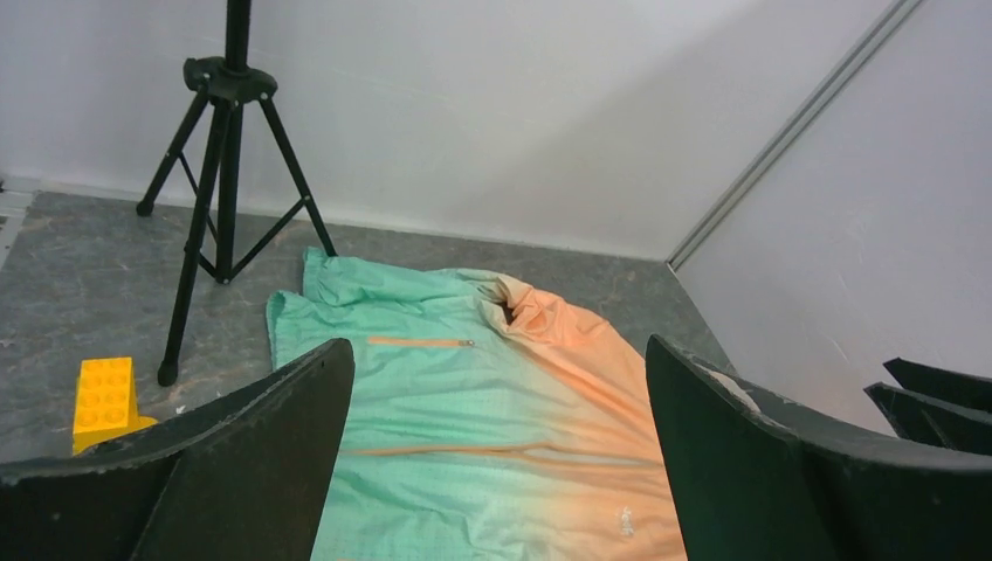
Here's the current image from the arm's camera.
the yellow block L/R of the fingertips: Left
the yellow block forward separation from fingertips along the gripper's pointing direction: 3 inches
